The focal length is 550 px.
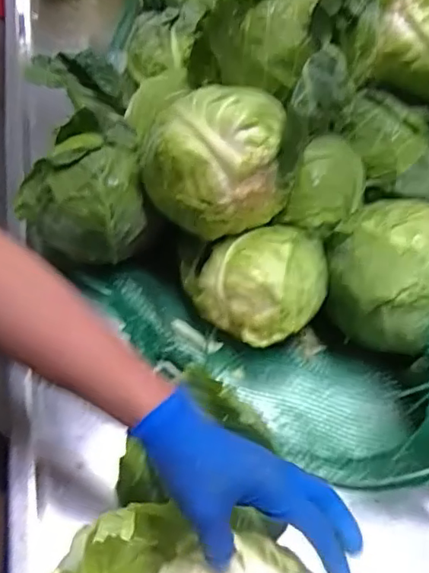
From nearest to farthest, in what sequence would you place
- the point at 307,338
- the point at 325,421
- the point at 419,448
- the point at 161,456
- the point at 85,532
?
the point at 161,456 < the point at 85,532 < the point at 419,448 < the point at 325,421 < the point at 307,338

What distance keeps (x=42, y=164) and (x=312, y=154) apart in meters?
0.30

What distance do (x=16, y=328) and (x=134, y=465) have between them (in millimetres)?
226

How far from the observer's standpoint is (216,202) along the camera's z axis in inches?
20.77

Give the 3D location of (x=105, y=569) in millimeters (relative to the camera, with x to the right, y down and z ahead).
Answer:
(-97, 249, 498)

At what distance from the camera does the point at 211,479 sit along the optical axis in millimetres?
373

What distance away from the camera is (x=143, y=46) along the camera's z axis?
72.2 centimetres

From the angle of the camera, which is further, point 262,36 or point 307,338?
point 307,338

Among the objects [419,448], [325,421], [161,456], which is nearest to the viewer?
[161,456]

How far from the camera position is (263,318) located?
55.5 centimetres

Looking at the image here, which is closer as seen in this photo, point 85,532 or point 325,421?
point 85,532

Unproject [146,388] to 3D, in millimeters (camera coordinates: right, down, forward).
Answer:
(-48, 70, 387)

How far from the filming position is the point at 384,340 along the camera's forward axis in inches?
23.10

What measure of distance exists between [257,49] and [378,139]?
198 millimetres

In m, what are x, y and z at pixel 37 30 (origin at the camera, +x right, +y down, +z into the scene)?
(-0.341, -0.492, 1.026)

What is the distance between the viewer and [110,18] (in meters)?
1.09

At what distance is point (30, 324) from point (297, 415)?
0.989 ft

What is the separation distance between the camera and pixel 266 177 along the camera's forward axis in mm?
533

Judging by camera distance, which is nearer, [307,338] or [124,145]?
[124,145]

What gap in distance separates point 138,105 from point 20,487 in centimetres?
46.5

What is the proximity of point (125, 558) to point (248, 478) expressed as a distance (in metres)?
0.19

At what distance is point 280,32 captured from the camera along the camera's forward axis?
54.3 cm

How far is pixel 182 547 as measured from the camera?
1.449 ft
